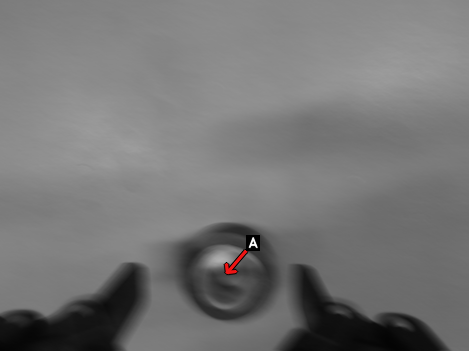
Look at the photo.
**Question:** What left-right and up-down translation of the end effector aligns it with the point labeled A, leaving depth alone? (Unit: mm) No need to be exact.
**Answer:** right: 4; up: 1

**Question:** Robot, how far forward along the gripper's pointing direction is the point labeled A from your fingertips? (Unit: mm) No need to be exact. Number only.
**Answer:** 16

